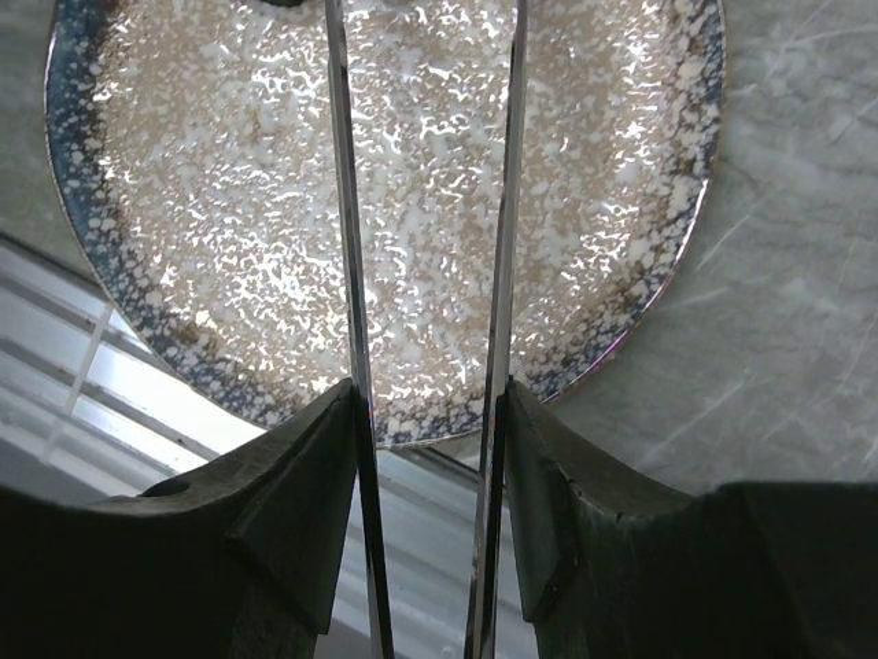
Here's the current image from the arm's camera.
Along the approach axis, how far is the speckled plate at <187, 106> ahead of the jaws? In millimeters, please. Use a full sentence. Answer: The fingertips would draw even with the speckled plate at <187, 106> after a forward move of 139mm.
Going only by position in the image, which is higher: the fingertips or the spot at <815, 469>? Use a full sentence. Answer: In the image, the fingertips appear higher than the spot at <815, 469>.
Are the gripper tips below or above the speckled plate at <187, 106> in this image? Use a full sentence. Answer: The gripper tips appear below the speckled plate at <187, 106> in the image.
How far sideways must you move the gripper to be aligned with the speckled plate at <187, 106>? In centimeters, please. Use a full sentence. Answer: Measured sideways from the fingers, the position of the speckled plate at <187, 106> is 10.9cm to the left.
